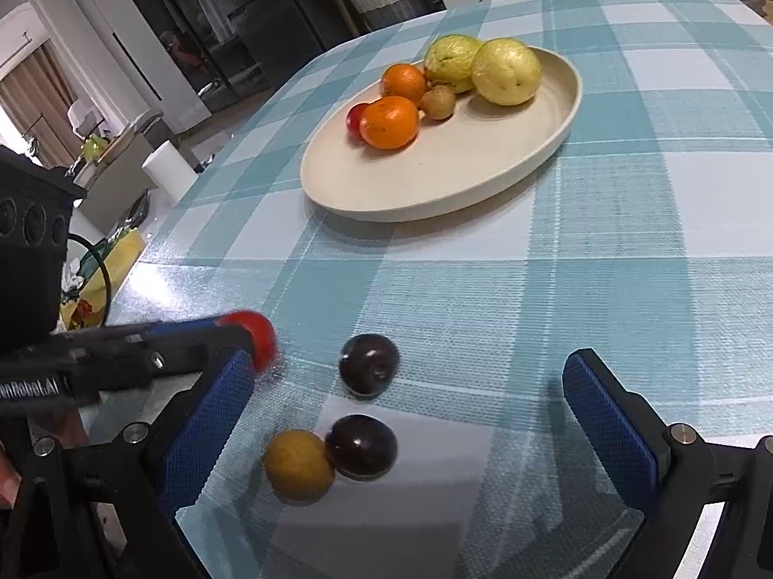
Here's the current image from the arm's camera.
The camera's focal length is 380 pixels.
If you set the orange near [388, 123] next to the dark plum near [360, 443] on a table, which would be smaller? The dark plum
To be at the dark plum, must the orange near [388, 123] go farther from the camera or closer to it? Closer
If the gripper picked up the plate near [464, 159], would it bring it closer to the camera or farther from the camera to place it at the dark plum? Closer
